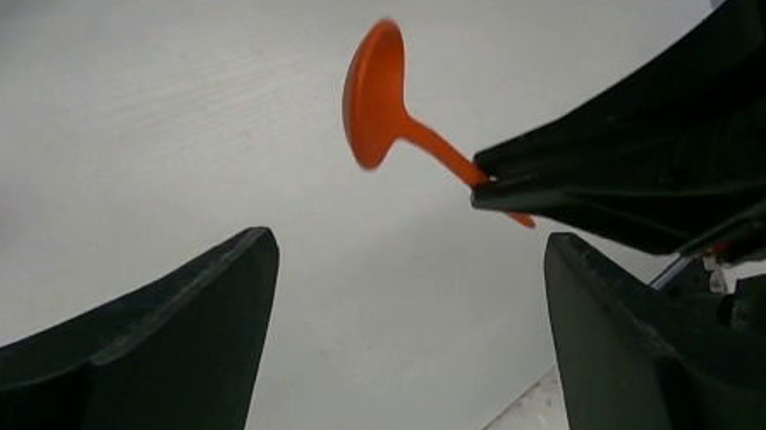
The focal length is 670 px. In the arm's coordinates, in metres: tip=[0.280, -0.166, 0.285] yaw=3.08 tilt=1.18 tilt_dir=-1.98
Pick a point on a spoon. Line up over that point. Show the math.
Spoon: at (376, 97)
Spot straight below the gripper: (101, 261)
Gap right in the image ~ 0.011 m
Gap up in the image ~ 0.041 m
Image right, in the arm's axes = (cos(yaw), sin(yaw)) = (cos(3.08), sin(3.08)) = (-0.998, 0.062)
Image up, in the arm's axes = (-sin(yaw), cos(yaw)) = (-0.062, -0.998)
Move = gap right * image right + gap up * image up = 0.011 * (-0.998, 0.062) + 0.041 * (-0.062, -0.998) = (-0.014, -0.040) m
Goal = tip + move = (0.280, -0.166) + (-0.014, -0.040) = (0.266, -0.206) m
Length of the move = sqrt((-0.014)**2 + (-0.040)**2) = 0.042 m
Lined up before moving (within 0.02 m)? 0.042 >= 0.02, so no
